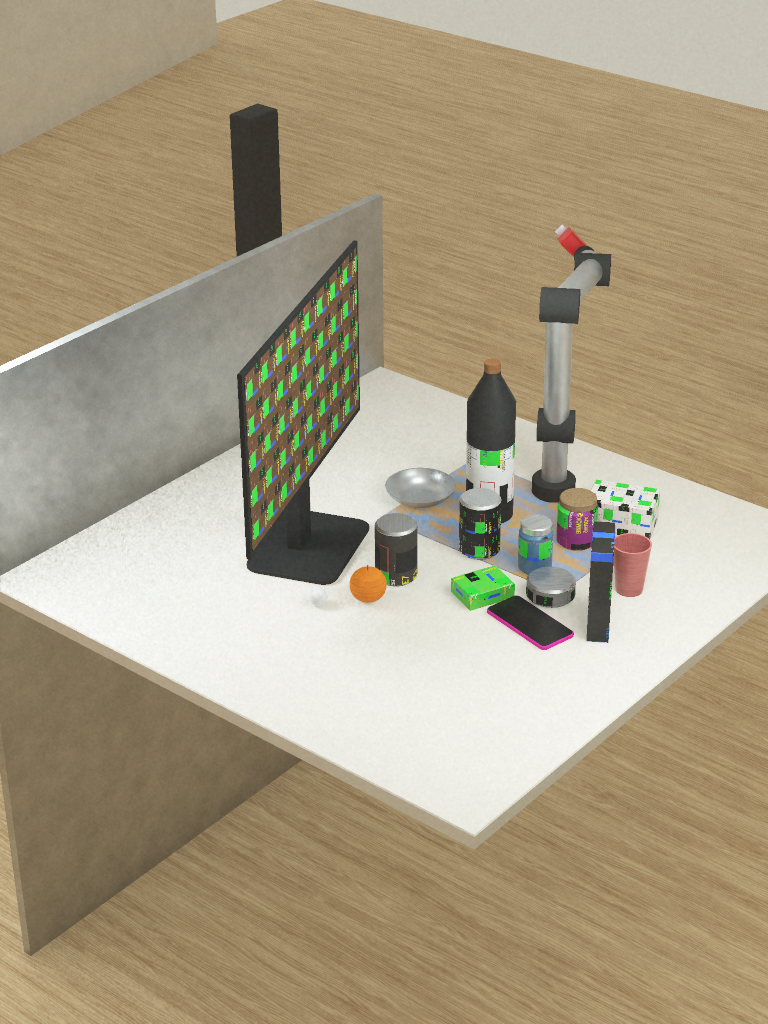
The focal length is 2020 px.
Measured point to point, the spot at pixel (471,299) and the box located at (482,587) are 3.24 meters apart.
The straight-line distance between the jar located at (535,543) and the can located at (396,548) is 0.24 meters.
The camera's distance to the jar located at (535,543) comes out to 3.51 meters.
